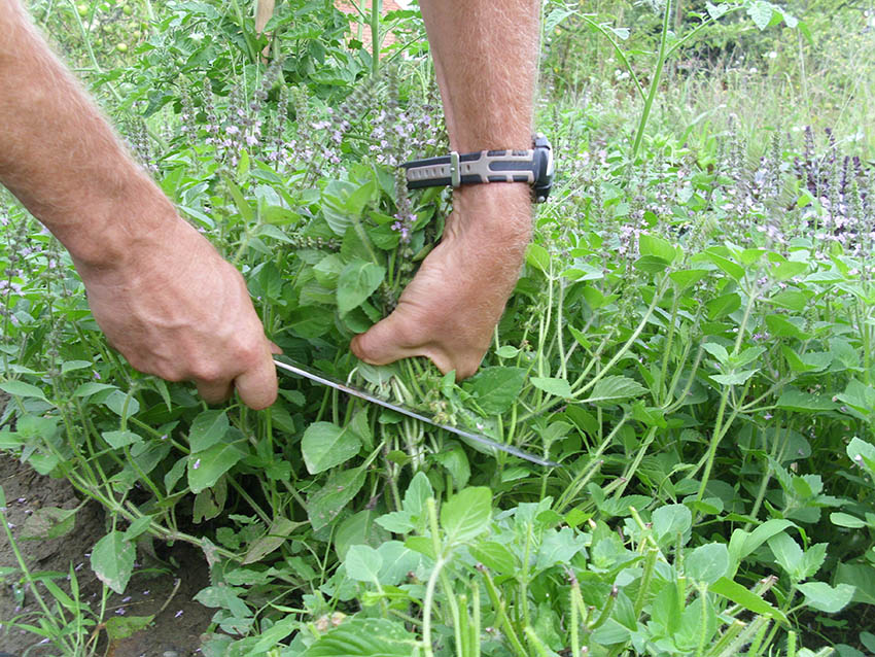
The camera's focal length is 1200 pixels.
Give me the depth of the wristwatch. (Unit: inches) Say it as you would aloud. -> thirty-one inches
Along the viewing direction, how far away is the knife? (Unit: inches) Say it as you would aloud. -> thirty inches
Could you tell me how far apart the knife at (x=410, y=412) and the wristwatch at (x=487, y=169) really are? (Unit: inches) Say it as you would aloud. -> seven inches
